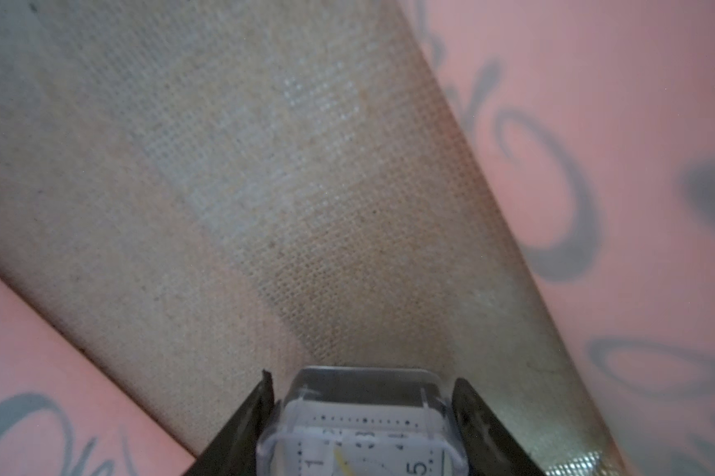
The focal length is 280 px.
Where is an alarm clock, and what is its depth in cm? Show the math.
Pixel: (362, 431)
Edge pixels: (264, 429), (456, 429)
Apparent size = 456 − 264 = 192 px
Physical size ≈ 5.2 cm
Depth = focal length × physical size ÷ apparent size = 280 × 5.2 ÷ 192 = 7.6 cm
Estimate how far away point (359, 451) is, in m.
0.070
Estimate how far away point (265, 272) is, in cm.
9.3
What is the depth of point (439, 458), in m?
0.070
